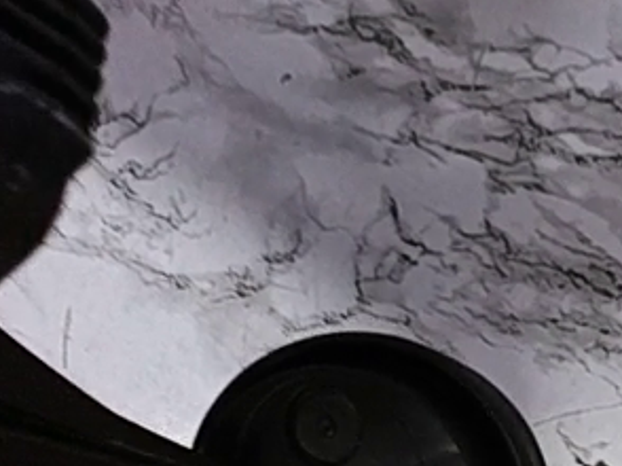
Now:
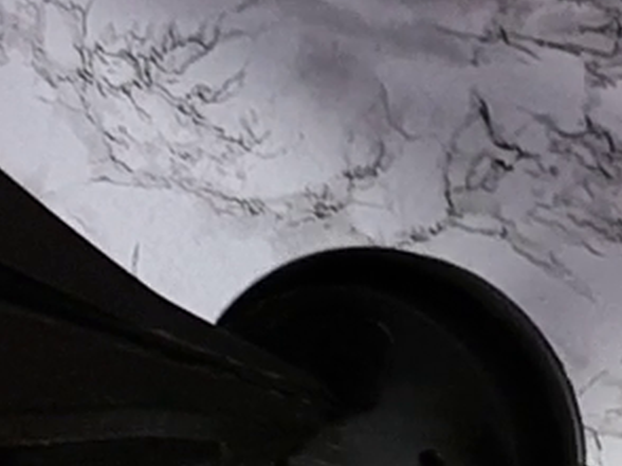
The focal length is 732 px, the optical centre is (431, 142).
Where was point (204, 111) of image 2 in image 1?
[135, 186]
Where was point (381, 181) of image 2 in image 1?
[298, 266]
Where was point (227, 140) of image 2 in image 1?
[156, 217]
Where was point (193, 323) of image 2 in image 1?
[156, 441]
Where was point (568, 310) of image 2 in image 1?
hidden
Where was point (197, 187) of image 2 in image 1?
[127, 258]
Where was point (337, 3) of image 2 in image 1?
[262, 94]
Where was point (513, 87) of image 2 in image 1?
[420, 188]
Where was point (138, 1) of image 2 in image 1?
hidden
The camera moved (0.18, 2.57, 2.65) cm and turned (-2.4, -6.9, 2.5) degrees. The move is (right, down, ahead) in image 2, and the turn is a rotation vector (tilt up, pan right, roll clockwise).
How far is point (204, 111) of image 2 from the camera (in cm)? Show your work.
Match in image 1: (135, 186)
Lens distortion: too large to triangulate
Estimated depth ≈ 30.8 cm
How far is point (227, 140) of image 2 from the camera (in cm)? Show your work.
Match in image 1: (156, 217)
Lens distortion: too large to triangulate
Estimated depth ≈ 29.9 cm
